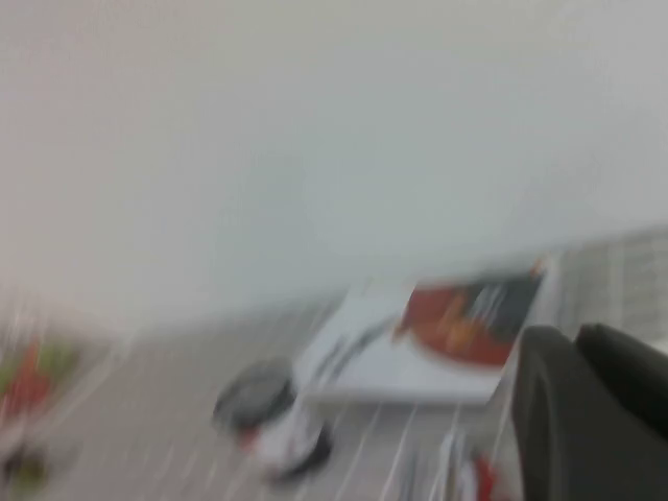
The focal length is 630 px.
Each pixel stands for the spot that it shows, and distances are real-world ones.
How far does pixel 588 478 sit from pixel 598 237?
71.7 centimetres

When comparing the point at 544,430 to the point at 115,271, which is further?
the point at 115,271

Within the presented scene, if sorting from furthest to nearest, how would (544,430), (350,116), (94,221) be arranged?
(94,221)
(350,116)
(544,430)

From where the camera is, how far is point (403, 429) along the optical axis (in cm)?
62.7

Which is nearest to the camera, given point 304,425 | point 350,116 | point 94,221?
point 304,425

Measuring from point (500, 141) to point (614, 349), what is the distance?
63.4 cm

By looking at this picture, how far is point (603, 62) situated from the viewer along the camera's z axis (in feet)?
2.046

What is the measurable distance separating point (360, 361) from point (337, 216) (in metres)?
0.210

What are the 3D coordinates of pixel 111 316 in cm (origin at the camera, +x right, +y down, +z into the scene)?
(-39.3, 10.9, 116.2)

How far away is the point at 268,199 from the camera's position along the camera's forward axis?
867 mm

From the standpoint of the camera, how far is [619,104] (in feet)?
2.111

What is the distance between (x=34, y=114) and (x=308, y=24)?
455 mm

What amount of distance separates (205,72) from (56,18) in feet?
0.684

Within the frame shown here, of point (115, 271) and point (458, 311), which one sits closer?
point (458, 311)

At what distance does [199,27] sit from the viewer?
0.741 meters

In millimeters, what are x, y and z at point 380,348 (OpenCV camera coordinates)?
(64, 105, 730)

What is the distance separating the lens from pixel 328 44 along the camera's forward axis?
70.0cm

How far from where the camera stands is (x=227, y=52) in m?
0.749

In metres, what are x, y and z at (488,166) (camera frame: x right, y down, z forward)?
(0.187, -0.105, 0.725)

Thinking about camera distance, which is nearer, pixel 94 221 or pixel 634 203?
pixel 634 203

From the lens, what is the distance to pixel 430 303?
0.764 m

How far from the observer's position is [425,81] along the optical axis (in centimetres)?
69.0

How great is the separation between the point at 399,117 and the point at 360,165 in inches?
3.30
